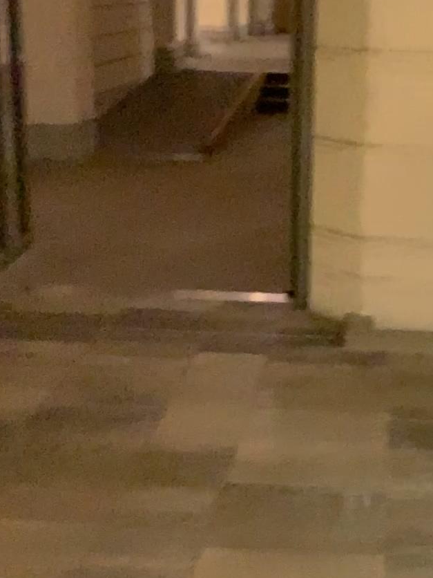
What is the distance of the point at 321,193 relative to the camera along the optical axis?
491 centimetres

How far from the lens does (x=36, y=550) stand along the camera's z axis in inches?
120

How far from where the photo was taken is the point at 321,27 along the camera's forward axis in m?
4.78

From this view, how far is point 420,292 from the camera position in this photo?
192 inches

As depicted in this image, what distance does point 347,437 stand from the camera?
3.74m

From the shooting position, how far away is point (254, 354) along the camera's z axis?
14.9 ft

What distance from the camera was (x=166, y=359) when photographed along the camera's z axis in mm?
4496

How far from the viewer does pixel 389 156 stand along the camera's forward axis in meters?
4.74

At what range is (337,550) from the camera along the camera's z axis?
9.88ft
